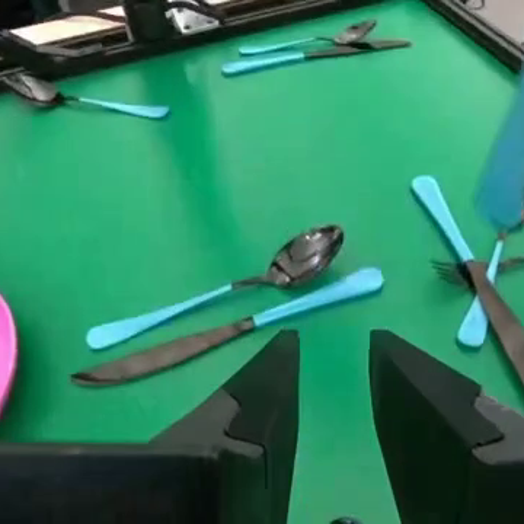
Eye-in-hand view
- If this image is rotated 90 degrees clockwise, would the blue handle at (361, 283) end up above or below the gripper?
- Below.
- When laying out callouts, which side of the blue handle, left or right, is farther from the gripper?
- Right.
